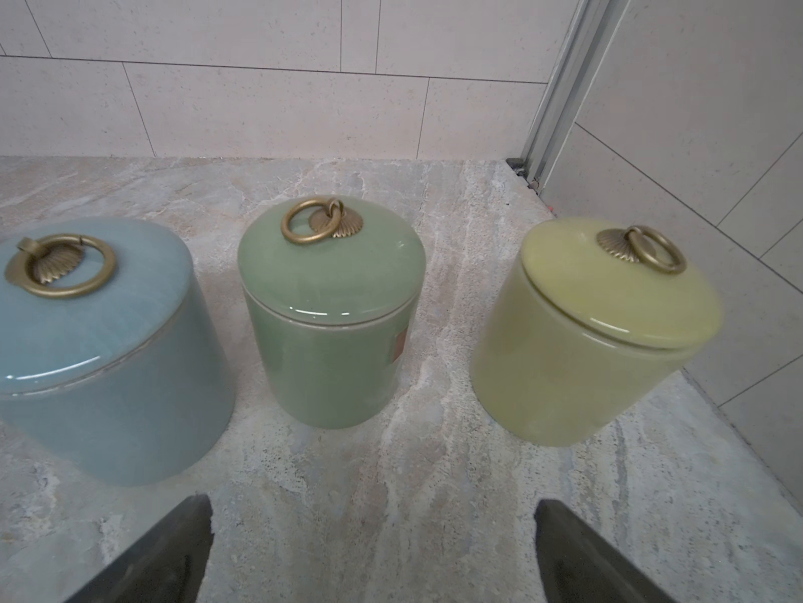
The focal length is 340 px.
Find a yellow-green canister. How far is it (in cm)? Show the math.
Pixel: (608, 310)
Endpoints: (517, 256), (642, 396)
Span in pixels = √((642 - 517)² + (396 - 256)²) = 188 px
True span ≈ 7.7 cm
Depth = focal length × true span / span in pixels = 340 × 7.7 / 188 = 13.9 cm
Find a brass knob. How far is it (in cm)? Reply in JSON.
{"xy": [49, 256], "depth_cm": 11.6}
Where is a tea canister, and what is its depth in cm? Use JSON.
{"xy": [69, 331], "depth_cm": 10.3}
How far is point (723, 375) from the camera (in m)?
0.27
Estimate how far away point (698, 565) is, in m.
0.15
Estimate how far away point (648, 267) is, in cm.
13.6
